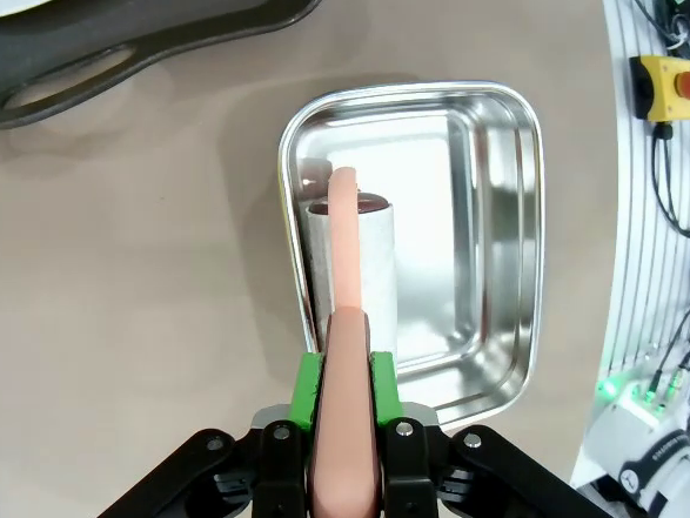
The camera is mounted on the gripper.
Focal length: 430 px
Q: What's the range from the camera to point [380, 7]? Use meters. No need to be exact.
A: Maybe 0.21m.
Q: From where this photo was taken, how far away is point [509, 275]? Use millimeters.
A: It's 237mm away.
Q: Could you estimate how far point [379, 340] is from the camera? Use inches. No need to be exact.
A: 8in or so.
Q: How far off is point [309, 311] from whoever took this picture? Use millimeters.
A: It's 191mm away.
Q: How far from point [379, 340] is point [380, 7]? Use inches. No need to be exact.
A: Looks like 7in.
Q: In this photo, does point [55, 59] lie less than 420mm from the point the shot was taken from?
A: Yes.
